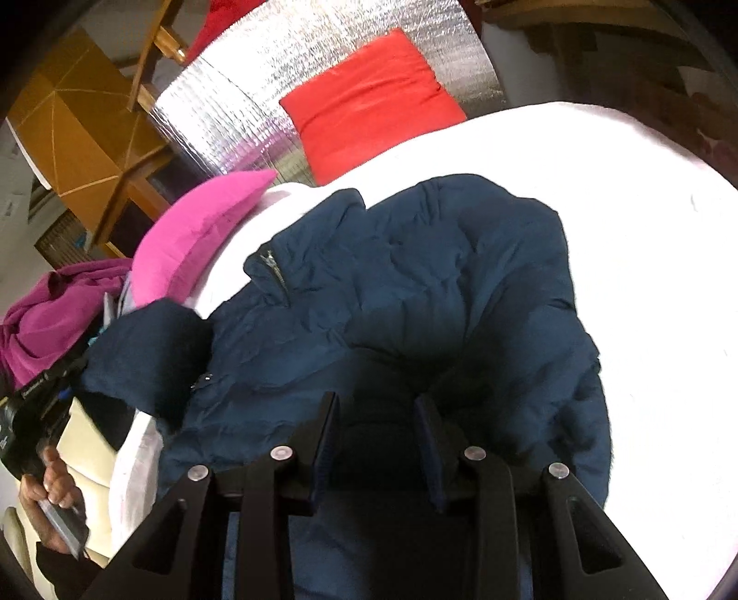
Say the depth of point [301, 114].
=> 60.9 cm.
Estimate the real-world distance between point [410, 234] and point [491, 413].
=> 17.5 cm.
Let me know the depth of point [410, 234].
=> 24.6 cm.
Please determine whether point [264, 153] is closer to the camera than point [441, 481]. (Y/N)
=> N.
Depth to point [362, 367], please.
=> 19.7 cm.
